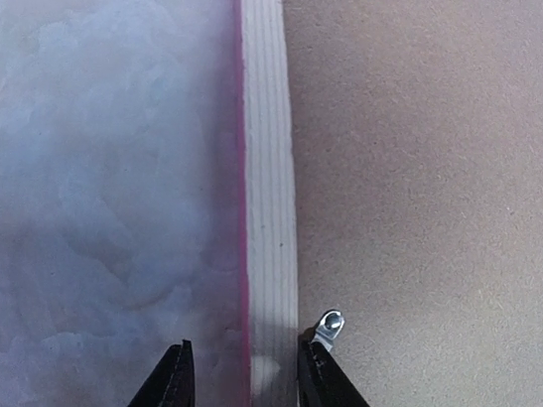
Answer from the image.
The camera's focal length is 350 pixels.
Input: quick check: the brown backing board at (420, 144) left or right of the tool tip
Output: right
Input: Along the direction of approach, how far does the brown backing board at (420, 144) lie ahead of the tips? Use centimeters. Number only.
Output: 5.3
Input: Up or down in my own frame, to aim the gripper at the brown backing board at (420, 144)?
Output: up
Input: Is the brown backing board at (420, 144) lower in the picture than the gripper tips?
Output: no
